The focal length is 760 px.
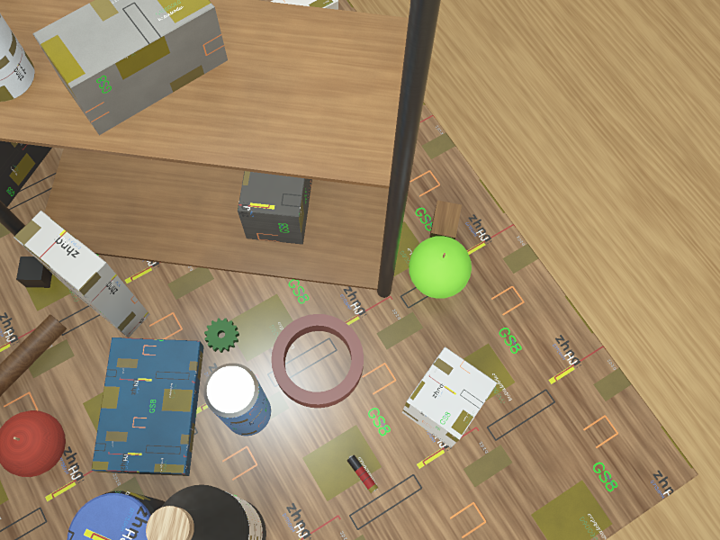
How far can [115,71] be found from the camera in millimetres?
606

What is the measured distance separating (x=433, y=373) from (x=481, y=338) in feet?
0.37

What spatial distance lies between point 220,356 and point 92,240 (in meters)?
0.21

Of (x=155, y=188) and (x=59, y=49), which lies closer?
(x=59, y=49)

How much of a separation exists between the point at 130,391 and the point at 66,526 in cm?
15.3

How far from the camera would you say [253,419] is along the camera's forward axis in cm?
77.2

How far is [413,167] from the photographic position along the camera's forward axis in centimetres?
96.3

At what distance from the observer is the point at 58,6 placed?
2.306 ft

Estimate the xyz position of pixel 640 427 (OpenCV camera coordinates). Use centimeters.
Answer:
(31.5, 17.6, 85.6)

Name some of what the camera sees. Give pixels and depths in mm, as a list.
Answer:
- block [445, 220]: 899 mm
- box [448, 397]: 792 mm
- battery [362, 473]: 824 mm

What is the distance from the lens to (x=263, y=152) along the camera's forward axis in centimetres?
65.5

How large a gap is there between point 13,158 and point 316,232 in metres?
0.37

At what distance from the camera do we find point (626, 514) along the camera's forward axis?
2.702ft

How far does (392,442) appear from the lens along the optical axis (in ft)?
2.77

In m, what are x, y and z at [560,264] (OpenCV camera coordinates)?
(0.426, -0.012, 1.624)

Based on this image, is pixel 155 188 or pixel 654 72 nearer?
pixel 155 188

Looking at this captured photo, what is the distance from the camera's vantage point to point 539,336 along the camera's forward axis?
2.921 ft
